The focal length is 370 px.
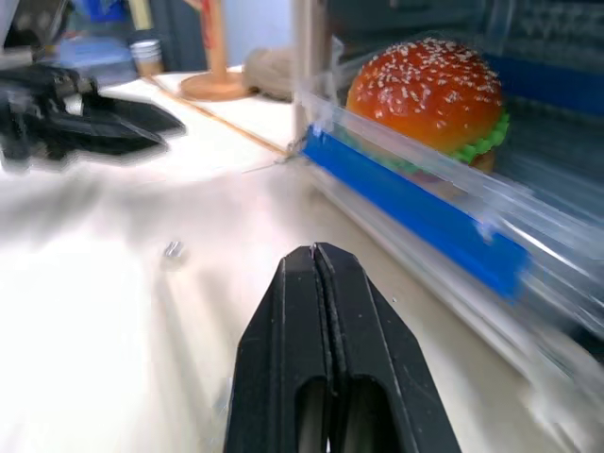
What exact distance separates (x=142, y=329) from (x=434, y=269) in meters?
0.161

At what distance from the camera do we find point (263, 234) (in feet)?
0.901

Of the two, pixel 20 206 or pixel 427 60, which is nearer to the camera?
pixel 427 60

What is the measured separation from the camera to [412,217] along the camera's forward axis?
183 mm

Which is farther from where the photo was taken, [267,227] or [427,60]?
[267,227]

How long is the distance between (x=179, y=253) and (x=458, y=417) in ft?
0.629

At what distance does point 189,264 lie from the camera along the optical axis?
0.250 meters

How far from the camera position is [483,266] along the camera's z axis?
0.152 meters

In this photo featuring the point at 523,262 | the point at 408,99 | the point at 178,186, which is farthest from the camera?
the point at 178,186

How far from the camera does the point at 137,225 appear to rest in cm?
28.8

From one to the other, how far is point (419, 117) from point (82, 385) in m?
0.225

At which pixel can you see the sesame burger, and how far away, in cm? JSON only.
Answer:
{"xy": [429, 94], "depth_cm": 20.9}

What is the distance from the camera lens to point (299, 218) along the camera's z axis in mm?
289

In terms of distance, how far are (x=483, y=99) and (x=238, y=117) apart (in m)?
0.331

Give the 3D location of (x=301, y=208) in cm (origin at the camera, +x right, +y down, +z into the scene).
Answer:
(0.3, -1.3, 30.2)

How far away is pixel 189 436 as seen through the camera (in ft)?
0.531

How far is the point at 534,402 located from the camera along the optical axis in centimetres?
16.0

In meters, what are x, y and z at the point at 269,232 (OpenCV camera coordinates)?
(-0.021, 0.007, 0.277)
